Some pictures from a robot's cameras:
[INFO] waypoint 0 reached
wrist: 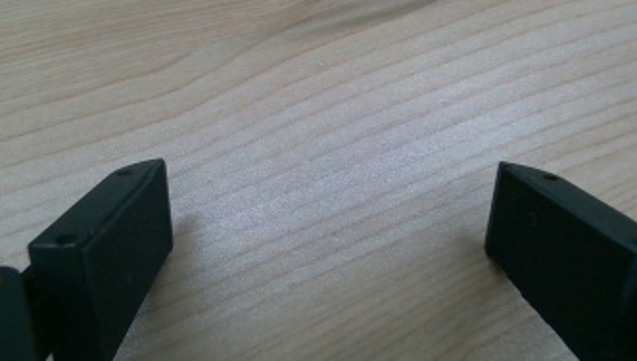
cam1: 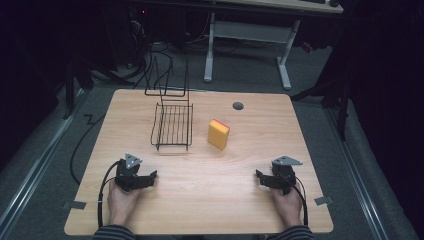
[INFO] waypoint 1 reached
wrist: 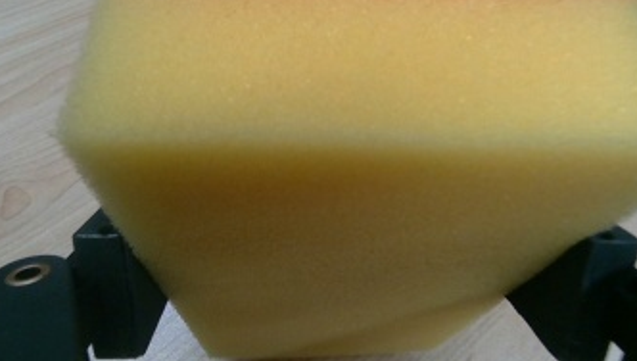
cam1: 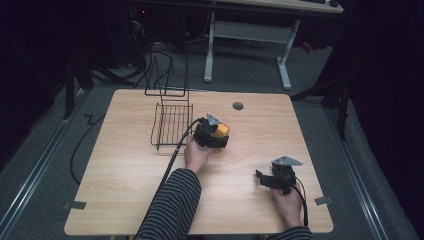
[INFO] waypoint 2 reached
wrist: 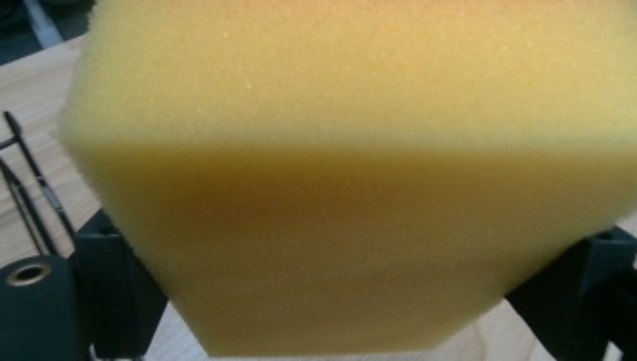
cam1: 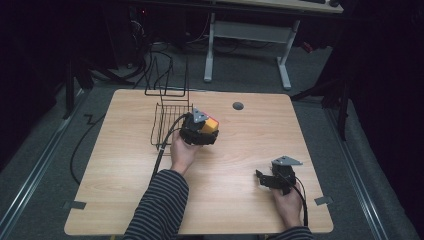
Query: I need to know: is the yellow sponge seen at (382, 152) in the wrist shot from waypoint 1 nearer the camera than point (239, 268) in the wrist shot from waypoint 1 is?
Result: Yes.
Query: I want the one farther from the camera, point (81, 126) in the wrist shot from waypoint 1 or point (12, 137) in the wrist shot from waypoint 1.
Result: point (12, 137) in the wrist shot from waypoint 1
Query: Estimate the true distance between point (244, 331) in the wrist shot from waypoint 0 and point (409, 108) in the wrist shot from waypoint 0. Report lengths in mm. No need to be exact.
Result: 77 millimetres
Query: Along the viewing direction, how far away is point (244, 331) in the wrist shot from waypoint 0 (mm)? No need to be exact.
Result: Approximately 96 millimetres.
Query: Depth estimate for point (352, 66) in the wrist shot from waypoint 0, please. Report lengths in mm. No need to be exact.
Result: About 130 millimetres.
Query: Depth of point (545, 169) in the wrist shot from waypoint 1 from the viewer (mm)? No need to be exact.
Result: That's 42 millimetres.
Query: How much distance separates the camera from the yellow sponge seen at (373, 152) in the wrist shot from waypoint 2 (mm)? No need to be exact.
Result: Roughly 38 millimetres.
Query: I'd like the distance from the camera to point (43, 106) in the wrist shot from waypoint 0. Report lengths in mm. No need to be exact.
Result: Depth: 117 millimetres.
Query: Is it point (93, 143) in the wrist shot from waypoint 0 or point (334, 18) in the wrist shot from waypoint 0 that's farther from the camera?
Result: Point (334, 18) in the wrist shot from waypoint 0 is farther.
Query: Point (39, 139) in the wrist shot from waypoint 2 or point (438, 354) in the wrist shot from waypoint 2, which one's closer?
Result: The nearer one is point (438, 354) in the wrist shot from waypoint 2.
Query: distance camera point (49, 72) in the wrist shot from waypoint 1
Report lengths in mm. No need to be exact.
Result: The camera is 196 millimetres from point (49, 72) in the wrist shot from waypoint 1.
